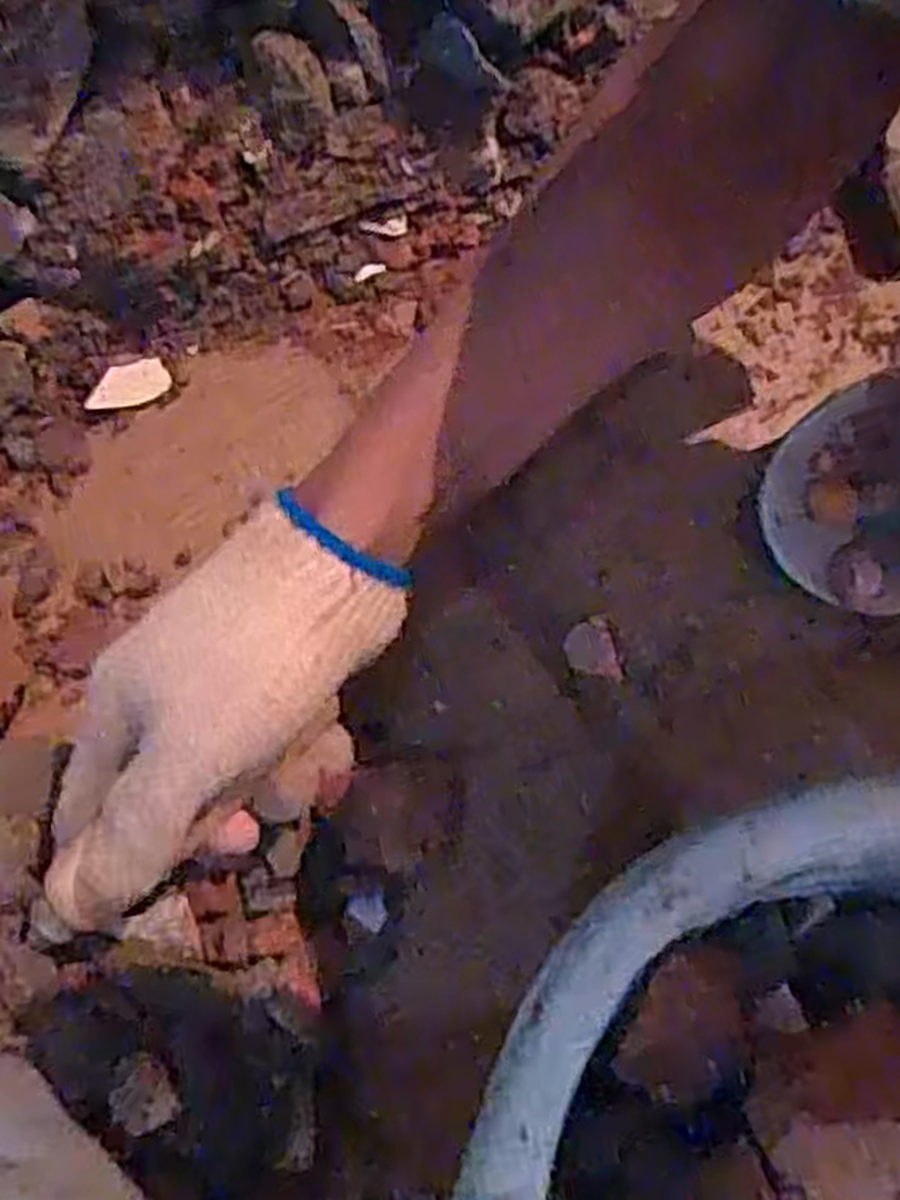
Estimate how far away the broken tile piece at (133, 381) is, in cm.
51.5
